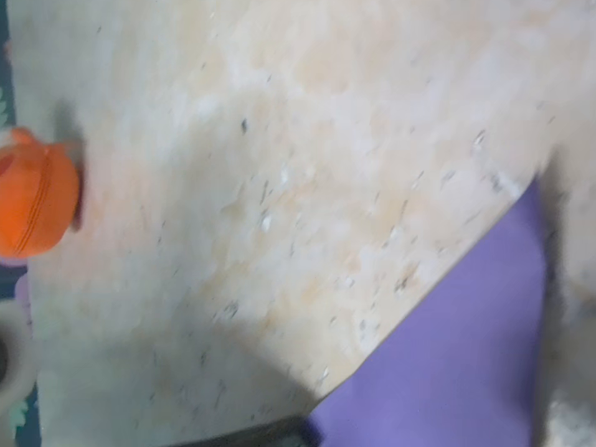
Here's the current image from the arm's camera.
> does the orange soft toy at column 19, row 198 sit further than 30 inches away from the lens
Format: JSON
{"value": false}
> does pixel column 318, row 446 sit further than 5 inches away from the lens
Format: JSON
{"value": true}
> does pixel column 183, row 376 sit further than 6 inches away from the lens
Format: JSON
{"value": true}
